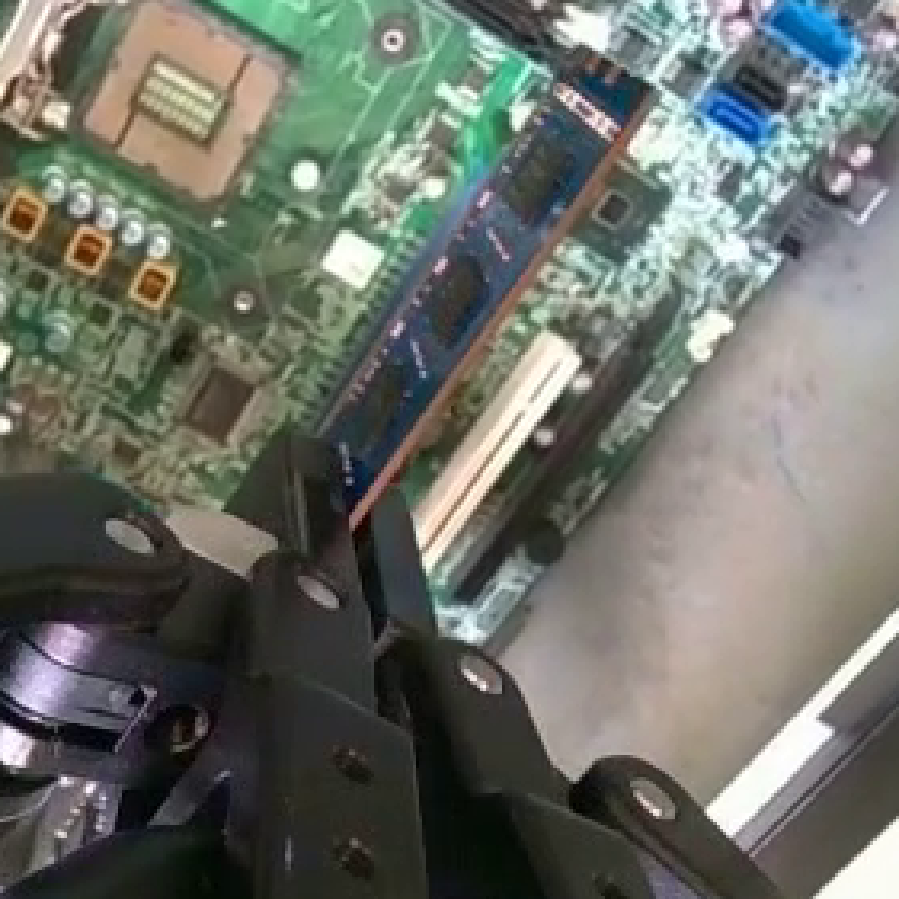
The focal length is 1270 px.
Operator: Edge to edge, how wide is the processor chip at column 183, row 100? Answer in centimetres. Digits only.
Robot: 4.0
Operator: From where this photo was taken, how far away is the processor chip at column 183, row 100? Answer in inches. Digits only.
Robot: 12.3
